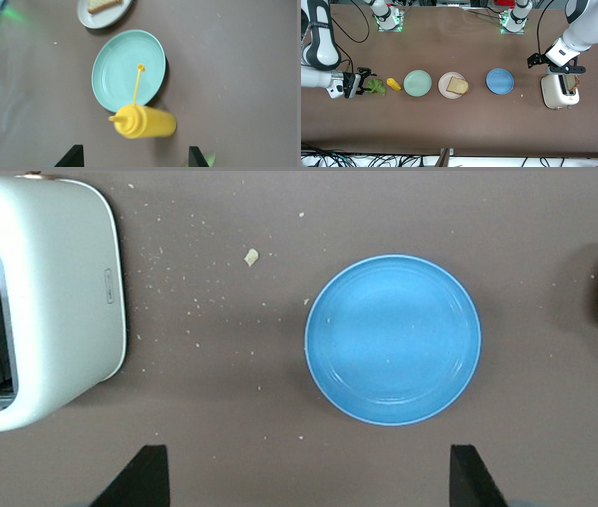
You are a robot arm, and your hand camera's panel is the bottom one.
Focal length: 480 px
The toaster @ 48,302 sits 34.5 centimetres from the gripper's fingertips.
